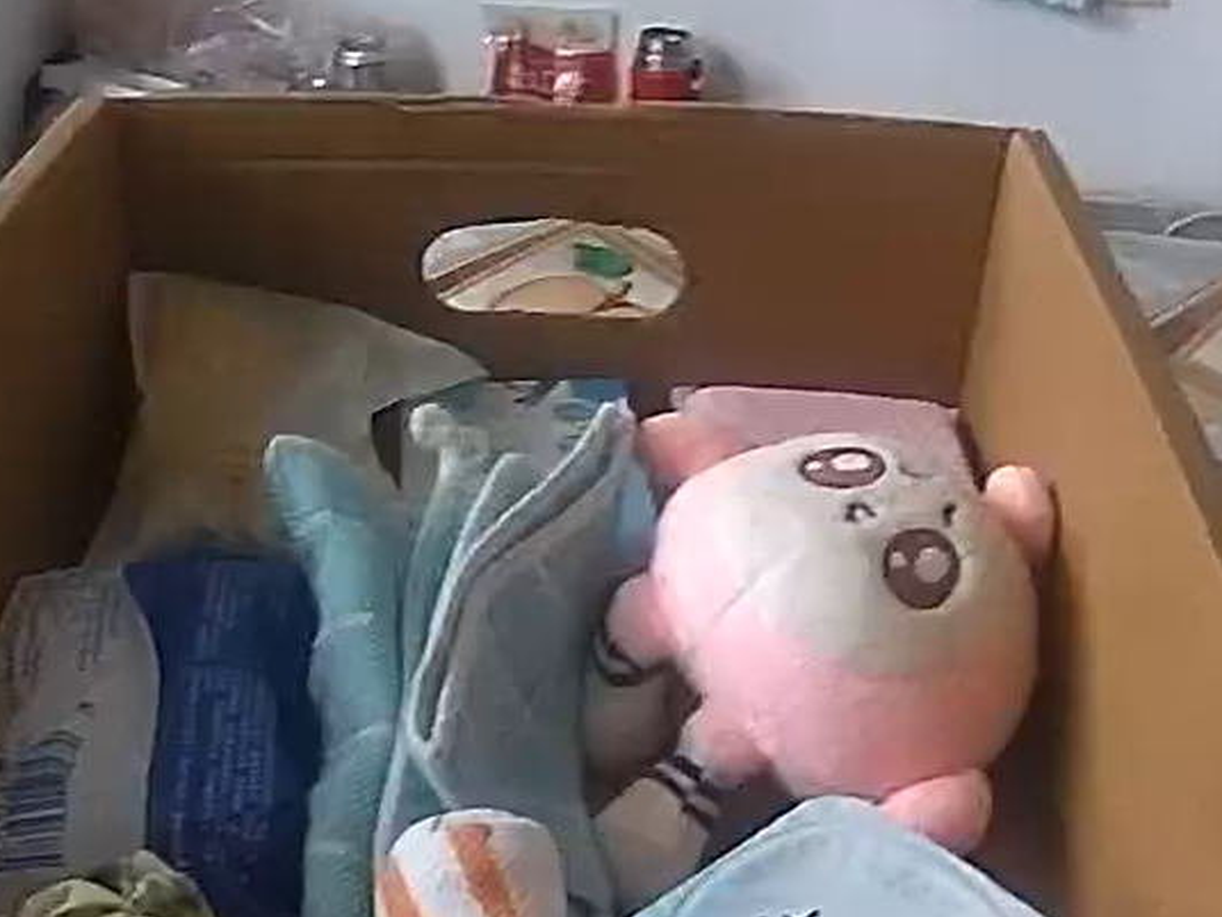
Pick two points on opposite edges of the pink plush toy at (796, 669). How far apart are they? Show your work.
Real size ≈ 11.5 cm
Edges: (598, 669), (1033, 669)
Size in pixels = 1033 - 598 = 435 px
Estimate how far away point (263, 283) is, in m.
0.571
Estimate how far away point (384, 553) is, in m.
0.444
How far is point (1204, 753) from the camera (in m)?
0.325
